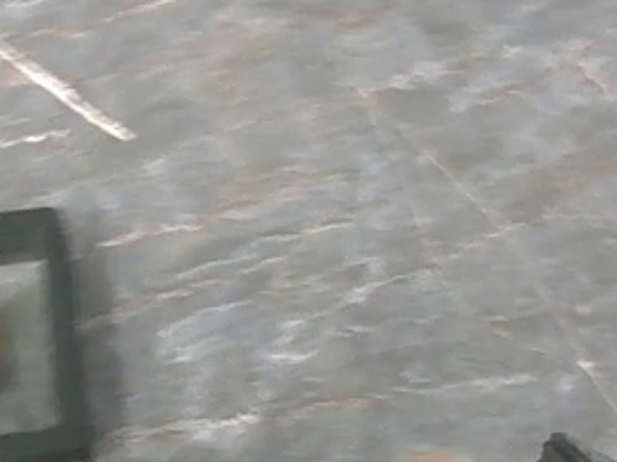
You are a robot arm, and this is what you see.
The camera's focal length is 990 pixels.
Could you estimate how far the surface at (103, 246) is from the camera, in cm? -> 28.5cm
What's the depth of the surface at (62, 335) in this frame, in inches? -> 10.0in
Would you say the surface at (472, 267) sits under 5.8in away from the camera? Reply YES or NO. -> NO
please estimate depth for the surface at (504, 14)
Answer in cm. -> 32.8cm
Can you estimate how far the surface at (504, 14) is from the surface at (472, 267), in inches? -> 3.5in
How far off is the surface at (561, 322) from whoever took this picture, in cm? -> 28.3cm
